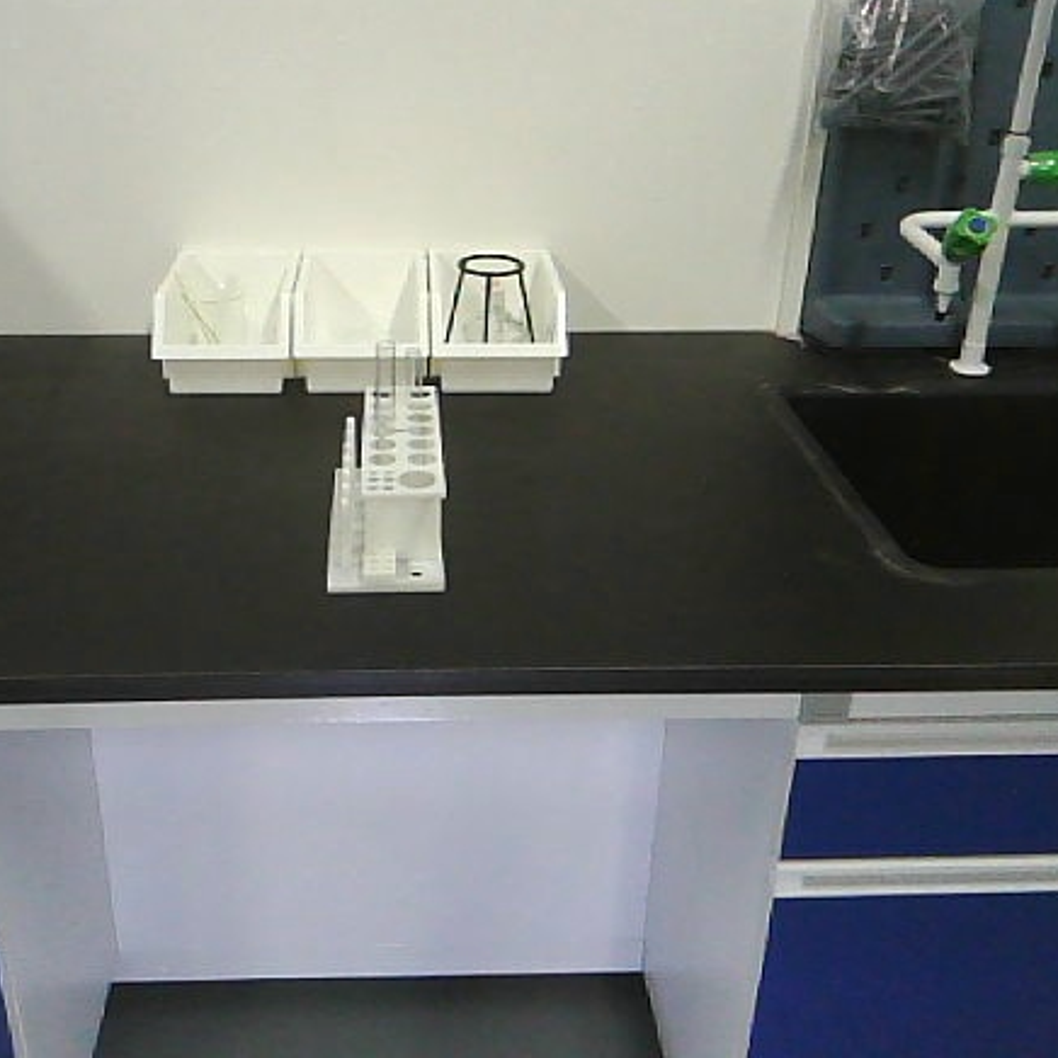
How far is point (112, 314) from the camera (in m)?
1.55
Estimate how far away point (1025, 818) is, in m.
1.01
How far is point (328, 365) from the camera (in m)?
1.36
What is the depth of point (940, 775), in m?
0.98
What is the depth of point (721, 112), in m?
1.46
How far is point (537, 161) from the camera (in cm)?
147.9
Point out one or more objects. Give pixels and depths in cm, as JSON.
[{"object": "large clear test tube", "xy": [387, 404], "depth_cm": 106.4}, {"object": "white test tube rack", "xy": [384, 501], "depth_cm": 97.6}, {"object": "clear glass erlenmeyer flask", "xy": [488, 309], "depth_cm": 145.0}, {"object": "clear glass beaker", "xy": [219, 302], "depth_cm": 151.7}, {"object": "black wire tripod stand", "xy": [484, 265], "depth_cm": 151.2}, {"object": "white gooseneck lab faucet", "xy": [974, 236], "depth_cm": 117.9}]
